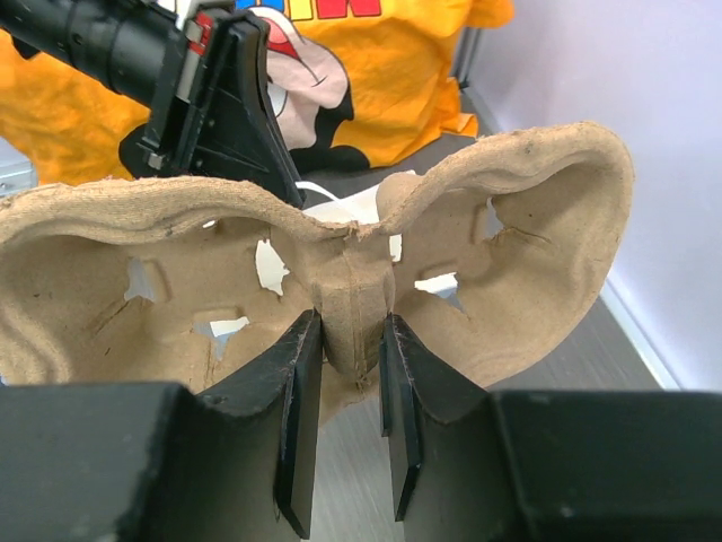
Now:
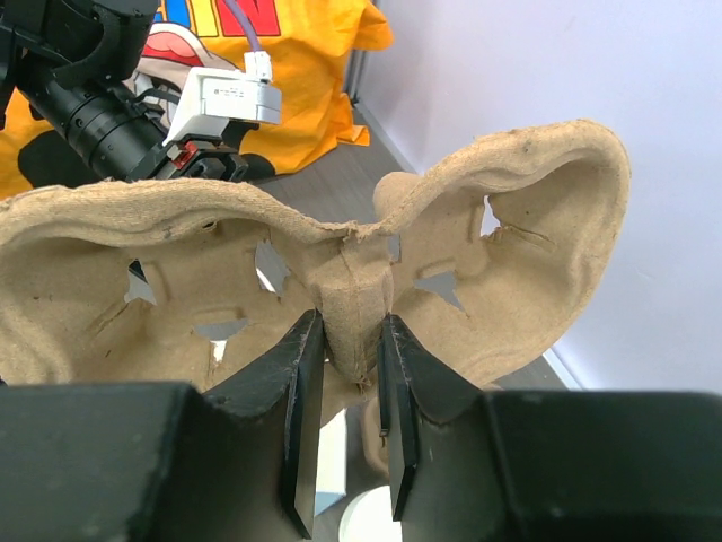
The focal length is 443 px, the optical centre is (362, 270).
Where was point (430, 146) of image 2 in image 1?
hidden
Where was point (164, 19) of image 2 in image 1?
[257, 3]
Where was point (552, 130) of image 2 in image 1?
moved
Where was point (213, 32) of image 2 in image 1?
[308, 14]
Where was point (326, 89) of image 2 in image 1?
[431, 74]
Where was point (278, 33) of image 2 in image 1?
[378, 12]
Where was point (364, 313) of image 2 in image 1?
moved
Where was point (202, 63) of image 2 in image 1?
[294, 50]
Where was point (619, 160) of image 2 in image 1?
moved
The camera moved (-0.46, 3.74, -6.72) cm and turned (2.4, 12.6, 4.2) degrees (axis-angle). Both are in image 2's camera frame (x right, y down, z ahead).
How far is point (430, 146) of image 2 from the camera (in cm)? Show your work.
In image 1: hidden, so can't triangulate
Depth by eye ≈ 86.0 cm
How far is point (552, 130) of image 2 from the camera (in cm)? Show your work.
In image 1: it moved, so can't triangulate
Depth by eye ≈ 13.0 cm
